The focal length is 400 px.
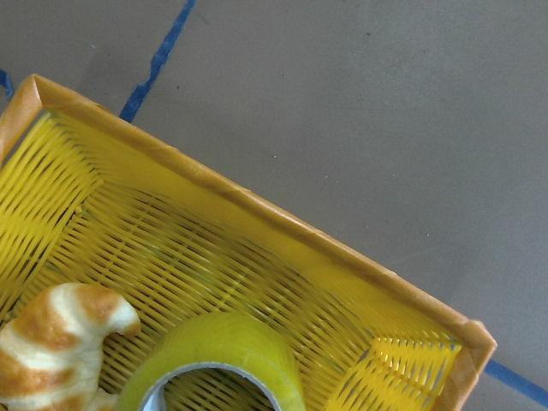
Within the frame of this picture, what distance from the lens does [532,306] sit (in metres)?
0.269

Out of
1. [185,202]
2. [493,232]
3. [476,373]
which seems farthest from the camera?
[493,232]

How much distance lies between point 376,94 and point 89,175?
200mm

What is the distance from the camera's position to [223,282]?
265 mm

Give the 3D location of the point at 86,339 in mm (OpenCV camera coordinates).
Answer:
(-111, 80, 234)

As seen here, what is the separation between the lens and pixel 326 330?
26.3 cm

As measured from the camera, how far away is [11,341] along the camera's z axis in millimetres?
225

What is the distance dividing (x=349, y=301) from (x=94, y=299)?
15.5 centimetres

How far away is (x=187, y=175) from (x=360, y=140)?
127 mm

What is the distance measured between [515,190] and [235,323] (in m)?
0.208

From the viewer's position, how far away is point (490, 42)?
0.273 metres

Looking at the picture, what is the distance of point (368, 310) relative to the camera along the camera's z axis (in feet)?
0.798

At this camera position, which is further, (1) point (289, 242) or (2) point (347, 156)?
(2) point (347, 156)

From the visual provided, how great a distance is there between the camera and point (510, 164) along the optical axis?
0.890 ft

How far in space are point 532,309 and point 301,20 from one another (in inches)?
10.01

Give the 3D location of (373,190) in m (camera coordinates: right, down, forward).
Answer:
(0.068, -0.009, 0.273)

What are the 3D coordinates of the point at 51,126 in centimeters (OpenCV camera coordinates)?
(-12.5, -4.4, 22.2)

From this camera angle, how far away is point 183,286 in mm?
265

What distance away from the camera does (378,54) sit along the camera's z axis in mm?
274

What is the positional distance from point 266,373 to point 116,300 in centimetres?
10.0

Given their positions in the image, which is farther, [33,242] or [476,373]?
[33,242]

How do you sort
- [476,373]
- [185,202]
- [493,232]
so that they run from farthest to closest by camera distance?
[493,232] → [185,202] → [476,373]

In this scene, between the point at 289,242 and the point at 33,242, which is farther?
the point at 33,242
